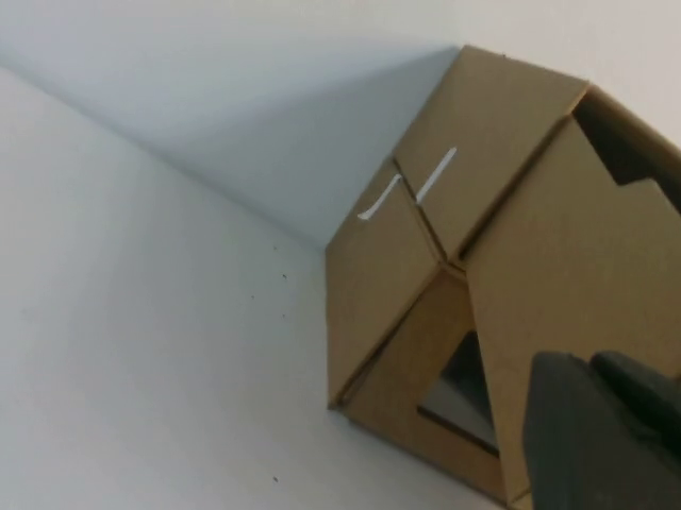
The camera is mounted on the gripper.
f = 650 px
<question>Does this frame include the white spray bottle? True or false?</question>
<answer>false</answer>
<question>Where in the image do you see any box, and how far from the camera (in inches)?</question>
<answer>(403, 265), 20.4 inches</answer>
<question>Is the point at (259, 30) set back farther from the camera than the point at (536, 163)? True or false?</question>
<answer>true</answer>
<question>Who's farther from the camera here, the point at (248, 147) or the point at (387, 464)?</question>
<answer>the point at (248, 147)</answer>
